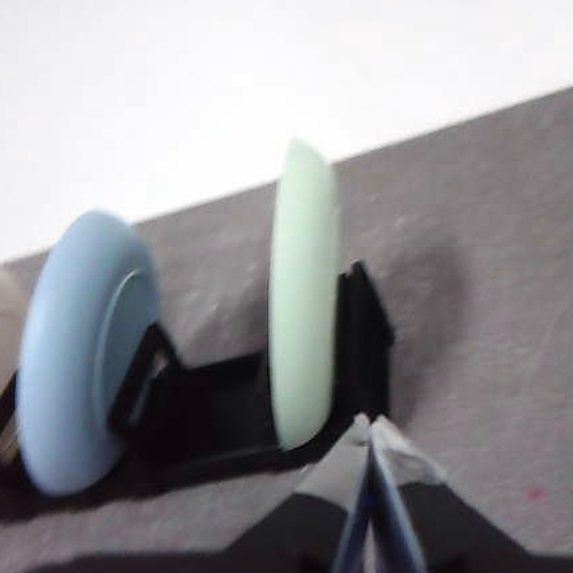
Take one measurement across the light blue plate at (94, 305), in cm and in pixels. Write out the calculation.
Physical size: about 17.9 cm
Edges: (45, 493), (117, 219)
Apparent size = sqrt((117 - 45)^2 + (493 - 219)^2) = 283 px
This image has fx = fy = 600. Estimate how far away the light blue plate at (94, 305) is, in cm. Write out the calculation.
Depth = focal length * physical size / apparent size = 600 * 17.9 / 283 = 38.0 cm
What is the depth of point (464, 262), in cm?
52.6
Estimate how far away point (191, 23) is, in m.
0.68
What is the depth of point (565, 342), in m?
0.42
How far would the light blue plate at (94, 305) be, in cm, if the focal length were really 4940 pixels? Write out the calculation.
Depth = focal length * physical size / apparent size = 4940 * 17.9 / 283 = 312.5 cm
